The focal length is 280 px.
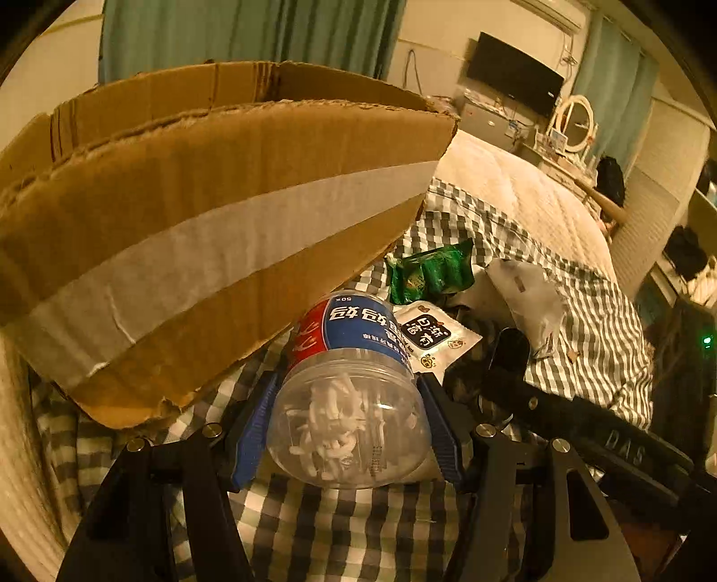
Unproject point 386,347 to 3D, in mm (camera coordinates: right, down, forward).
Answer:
(16, 16, 109)

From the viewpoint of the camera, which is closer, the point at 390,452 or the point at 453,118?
the point at 390,452

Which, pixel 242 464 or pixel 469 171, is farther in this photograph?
pixel 469 171

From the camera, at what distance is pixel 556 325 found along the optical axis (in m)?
0.148

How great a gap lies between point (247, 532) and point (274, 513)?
19 mm

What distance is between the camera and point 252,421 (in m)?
0.081

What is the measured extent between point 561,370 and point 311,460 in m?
0.257

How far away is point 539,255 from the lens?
0.301 m

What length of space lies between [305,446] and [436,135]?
0.176 metres

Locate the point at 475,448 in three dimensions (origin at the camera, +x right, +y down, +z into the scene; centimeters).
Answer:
(4.0, 4.5, 7.2)

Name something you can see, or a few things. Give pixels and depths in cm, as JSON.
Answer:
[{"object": "taped cardboard box", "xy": [215, 233], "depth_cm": 6.4}]

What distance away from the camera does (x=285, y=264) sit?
0.338ft

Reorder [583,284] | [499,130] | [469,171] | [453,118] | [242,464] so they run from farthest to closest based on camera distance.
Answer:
1. [499,130]
2. [469,171]
3. [583,284]
4. [453,118]
5. [242,464]

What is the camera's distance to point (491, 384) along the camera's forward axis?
0.447 feet

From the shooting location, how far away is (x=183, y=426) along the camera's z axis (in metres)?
0.127

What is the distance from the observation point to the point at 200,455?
0.206 ft

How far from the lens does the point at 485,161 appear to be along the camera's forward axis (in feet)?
1.270

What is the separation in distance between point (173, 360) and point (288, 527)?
0.101 m
